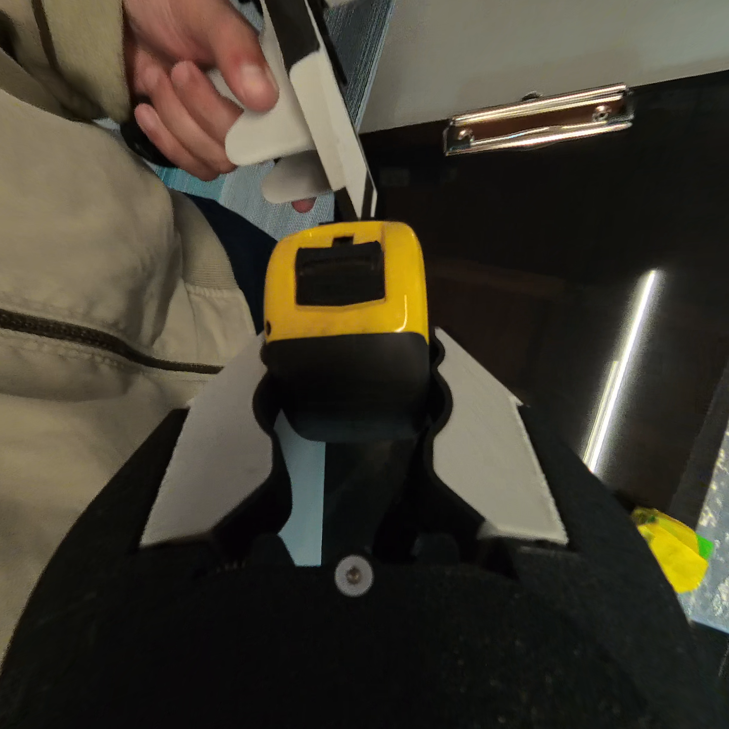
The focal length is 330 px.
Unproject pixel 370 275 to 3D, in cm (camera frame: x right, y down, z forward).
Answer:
(0.1, -2.3, 8.7)

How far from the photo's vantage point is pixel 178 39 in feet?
0.519

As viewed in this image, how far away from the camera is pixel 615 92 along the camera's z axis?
0.733 feet

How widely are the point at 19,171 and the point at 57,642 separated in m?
0.199

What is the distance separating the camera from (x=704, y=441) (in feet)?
0.666

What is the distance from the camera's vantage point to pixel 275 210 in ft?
3.952

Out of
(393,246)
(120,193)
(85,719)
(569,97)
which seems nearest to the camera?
(85,719)

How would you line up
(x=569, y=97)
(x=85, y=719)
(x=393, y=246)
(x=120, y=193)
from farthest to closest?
(x=569, y=97)
(x=120, y=193)
(x=393, y=246)
(x=85, y=719)

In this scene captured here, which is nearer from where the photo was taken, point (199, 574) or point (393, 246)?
point (199, 574)

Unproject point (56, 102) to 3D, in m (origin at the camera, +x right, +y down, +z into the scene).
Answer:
(-0.190, -0.161, 0.200)

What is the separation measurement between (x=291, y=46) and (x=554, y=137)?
0.646 feet

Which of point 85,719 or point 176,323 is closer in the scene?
point 85,719

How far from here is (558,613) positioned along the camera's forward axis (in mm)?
50

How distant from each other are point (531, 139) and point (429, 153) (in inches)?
2.82

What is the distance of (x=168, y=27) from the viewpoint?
157mm

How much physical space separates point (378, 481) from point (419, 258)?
0.195 m

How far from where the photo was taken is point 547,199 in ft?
0.772

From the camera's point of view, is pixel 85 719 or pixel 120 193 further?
pixel 120 193

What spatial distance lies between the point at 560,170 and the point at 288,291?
0.242 metres

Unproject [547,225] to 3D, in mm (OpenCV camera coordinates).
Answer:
(127, -97, 234)

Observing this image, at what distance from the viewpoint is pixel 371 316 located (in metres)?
0.087

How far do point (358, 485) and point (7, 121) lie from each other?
28.0cm

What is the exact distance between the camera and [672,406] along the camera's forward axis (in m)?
0.209
